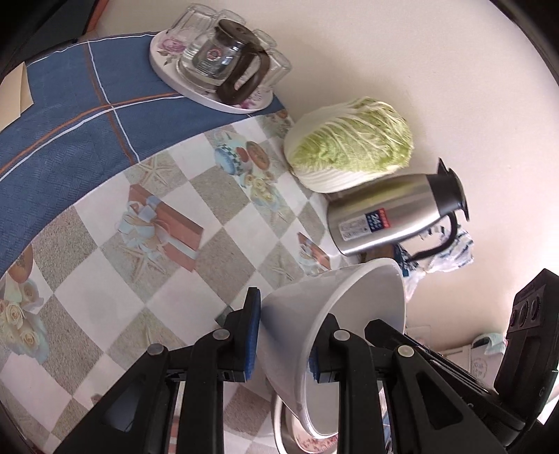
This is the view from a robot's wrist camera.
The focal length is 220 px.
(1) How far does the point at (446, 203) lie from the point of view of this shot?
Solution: about 282 mm
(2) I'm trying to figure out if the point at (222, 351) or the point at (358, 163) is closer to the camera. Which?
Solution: the point at (222, 351)
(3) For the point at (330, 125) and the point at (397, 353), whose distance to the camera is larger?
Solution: the point at (330, 125)
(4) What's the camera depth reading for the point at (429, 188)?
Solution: about 291 mm
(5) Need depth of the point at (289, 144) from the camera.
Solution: about 319 mm
